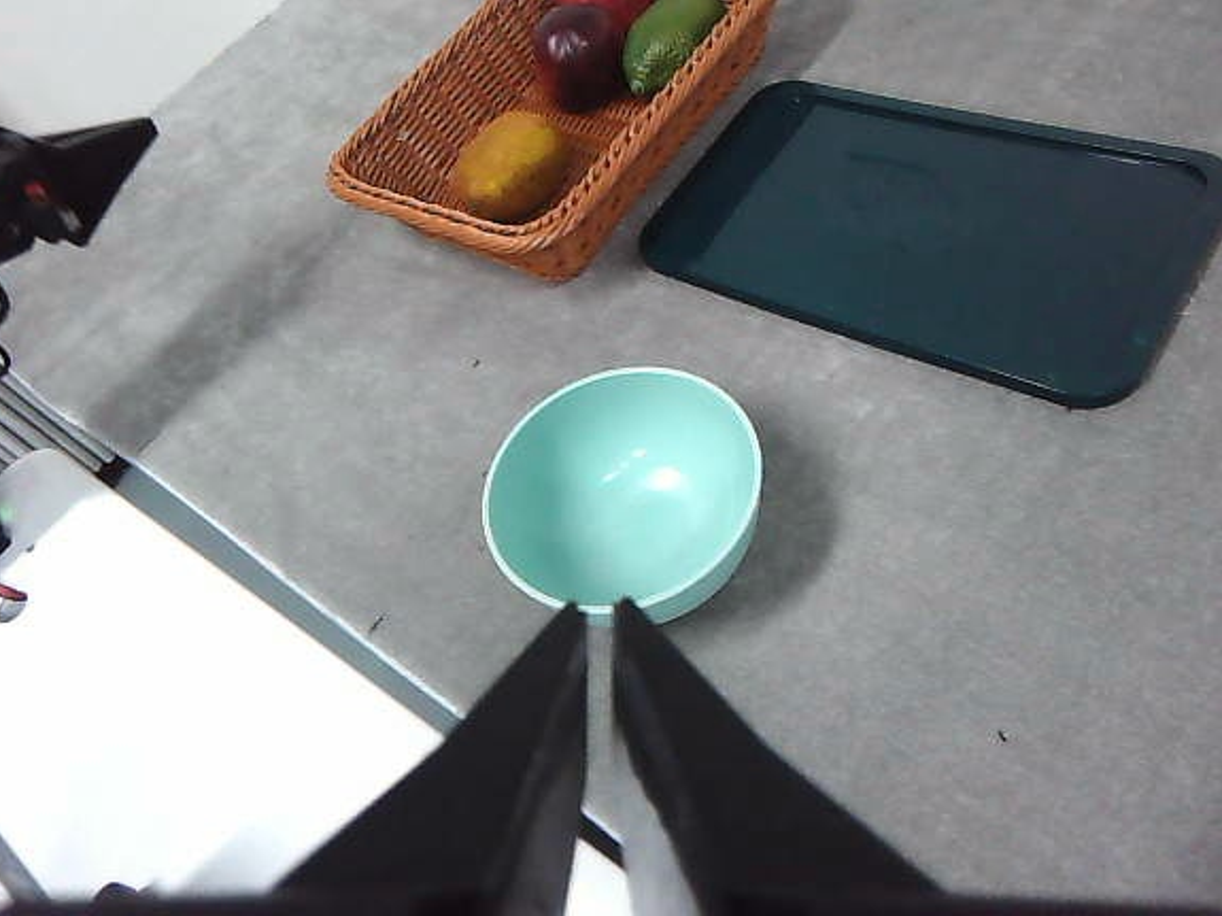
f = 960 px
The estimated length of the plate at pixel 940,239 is 11 inches.
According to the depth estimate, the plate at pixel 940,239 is 19 inches from the camera.
